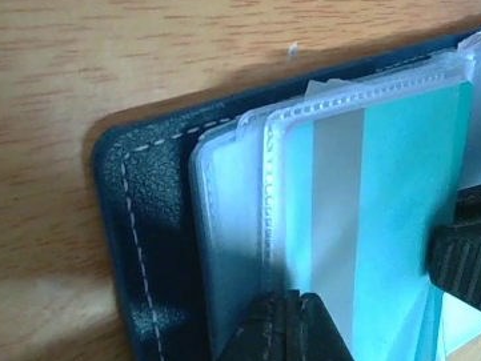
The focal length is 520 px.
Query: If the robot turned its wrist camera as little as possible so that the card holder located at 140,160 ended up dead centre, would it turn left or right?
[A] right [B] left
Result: B
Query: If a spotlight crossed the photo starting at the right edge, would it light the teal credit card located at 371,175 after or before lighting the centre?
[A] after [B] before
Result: B
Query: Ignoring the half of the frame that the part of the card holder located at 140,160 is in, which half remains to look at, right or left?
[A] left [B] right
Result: B
